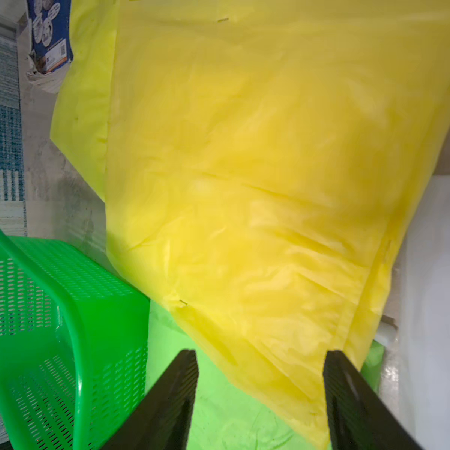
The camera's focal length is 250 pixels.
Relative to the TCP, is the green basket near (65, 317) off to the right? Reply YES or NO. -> NO.
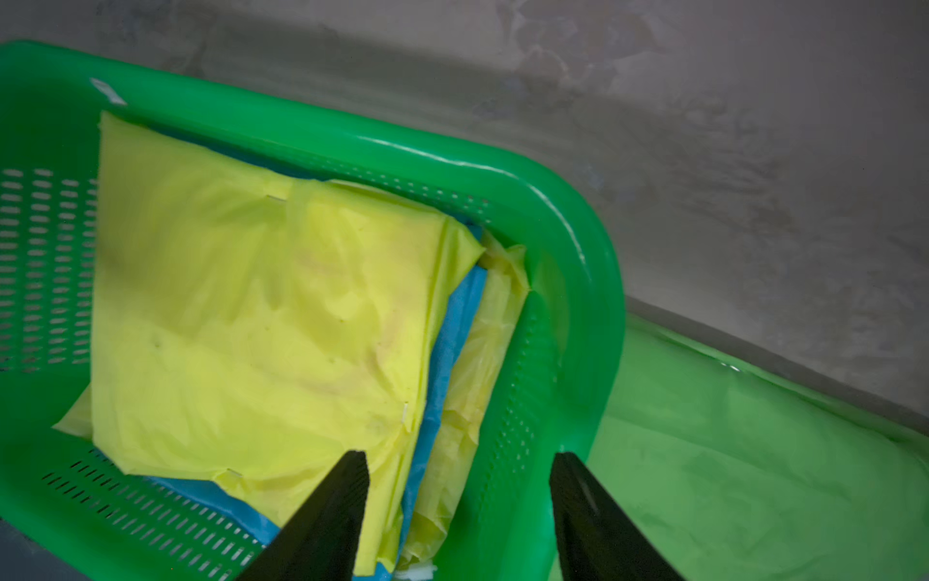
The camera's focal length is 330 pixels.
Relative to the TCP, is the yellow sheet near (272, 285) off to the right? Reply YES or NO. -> NO.
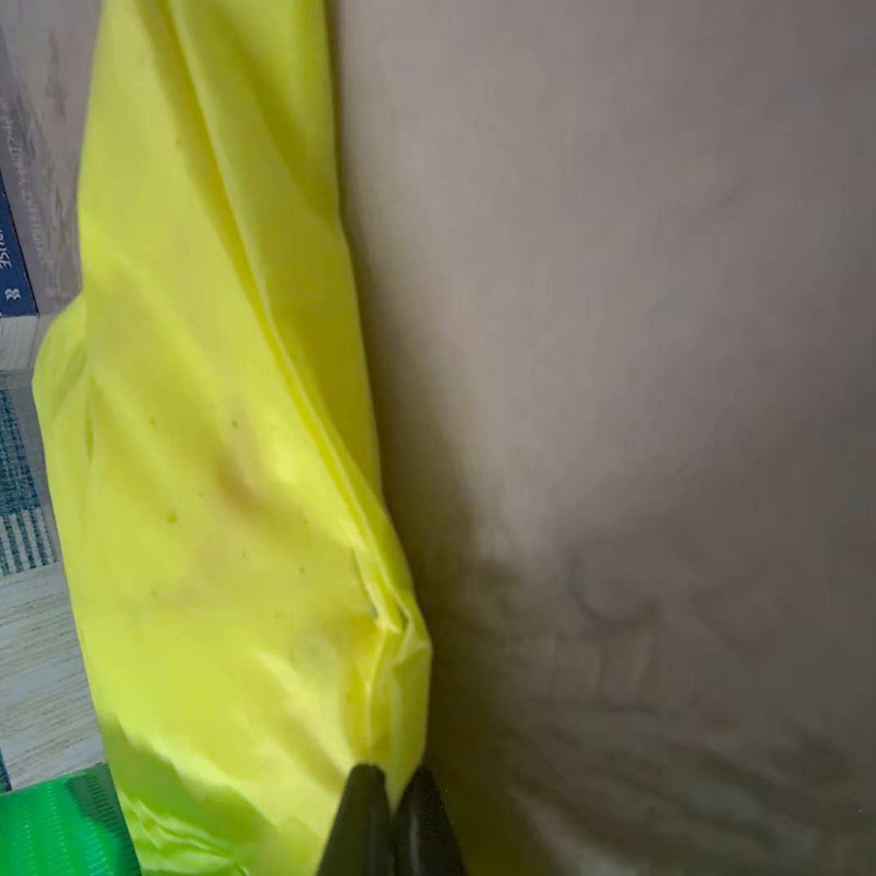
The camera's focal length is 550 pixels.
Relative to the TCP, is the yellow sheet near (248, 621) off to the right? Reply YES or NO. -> NO.
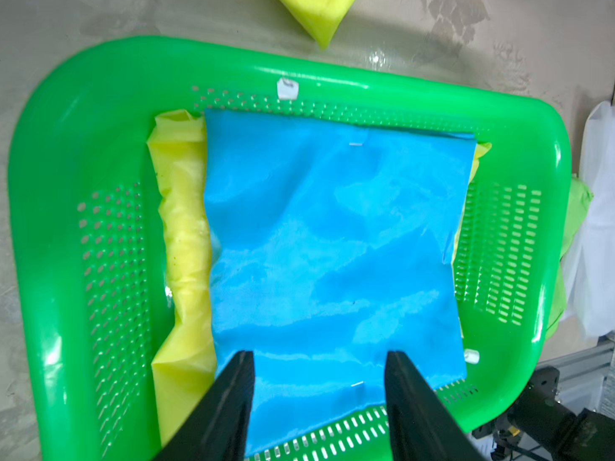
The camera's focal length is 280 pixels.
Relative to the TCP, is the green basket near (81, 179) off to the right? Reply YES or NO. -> NO.
